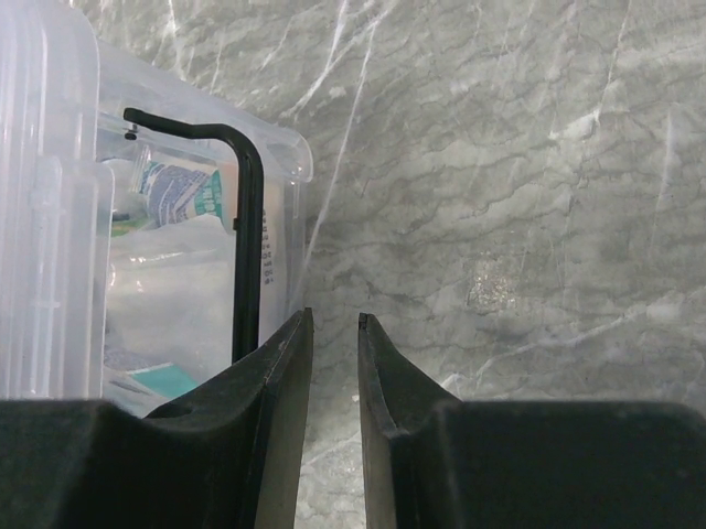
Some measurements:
**Is it the case that the surface at column 610, row 212 lies farther from the camera than the surface at column 63, row 272? (Y/N)**
Y

**Is it the case that the surface at column 549, row 110 lies farther from the camera than the surface at column 704, row 269? (Y/N)**
Y

**Is it the case that the surface at column 649, row 169 lies farther from the camera than the surface at column 355, row 186? (Y/N)**
N

**How far into the scene is the surface at column 145, row 213, counting from the camera?**
approximately 0.195 m

